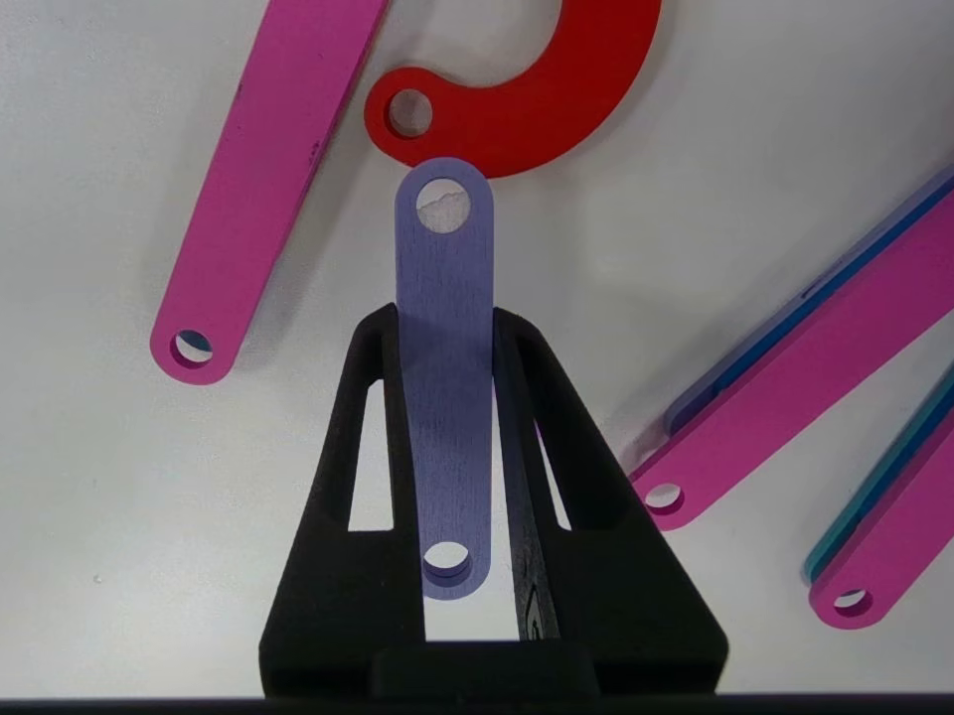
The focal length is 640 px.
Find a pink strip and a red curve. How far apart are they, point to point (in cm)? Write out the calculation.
Pink strip: pixel (264, 189), depth ≈ 13.4 cm
Red curve: pixel (523, 119), depth ≈ 13.1 cm
Gap across the image ≈ 5.5 cm
Depth gap = 13.4 - 13.1 = 0.3 cm
Total distance = √(gap across the image² + depth gap²) = √(5.5² + 0.3²) = 5.5 cm
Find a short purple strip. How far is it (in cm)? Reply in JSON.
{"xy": [443, 259], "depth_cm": 11.3}
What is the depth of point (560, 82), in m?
0.129
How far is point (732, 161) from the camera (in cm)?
13.8
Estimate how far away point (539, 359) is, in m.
0.109
